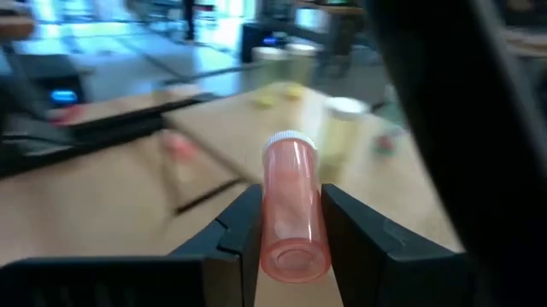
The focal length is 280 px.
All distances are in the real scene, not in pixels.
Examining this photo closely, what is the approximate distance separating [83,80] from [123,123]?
1384mm

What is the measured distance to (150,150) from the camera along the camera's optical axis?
462mm

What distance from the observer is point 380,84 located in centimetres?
341.1

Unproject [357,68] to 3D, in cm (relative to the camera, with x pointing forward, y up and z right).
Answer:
(384.3, 115.7, 119.7)

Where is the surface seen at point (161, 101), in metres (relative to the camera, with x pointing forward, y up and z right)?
(0.606, 0.111, -0.241)

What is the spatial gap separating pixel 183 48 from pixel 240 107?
382.1 centimetres

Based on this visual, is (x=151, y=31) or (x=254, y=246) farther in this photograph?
(x=151, y=31)

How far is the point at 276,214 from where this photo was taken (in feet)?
0.290

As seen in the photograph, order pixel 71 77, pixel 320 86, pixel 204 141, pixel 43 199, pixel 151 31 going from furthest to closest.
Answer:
pixel 151 31, pixel 320 86, pixel 71 77, pixel 43 199, pixel 204 141

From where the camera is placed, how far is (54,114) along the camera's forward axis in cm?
44.8

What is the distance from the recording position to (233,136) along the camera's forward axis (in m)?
0.255

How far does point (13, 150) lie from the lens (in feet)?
1.217

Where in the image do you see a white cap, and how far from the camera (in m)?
[291,136], 0.122 m

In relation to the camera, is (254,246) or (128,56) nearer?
(254,246)

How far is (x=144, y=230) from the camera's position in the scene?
32.9 centimetres

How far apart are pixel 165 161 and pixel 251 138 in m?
0.241

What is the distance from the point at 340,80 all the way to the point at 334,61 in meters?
0.238

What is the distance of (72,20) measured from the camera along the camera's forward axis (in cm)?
352.8
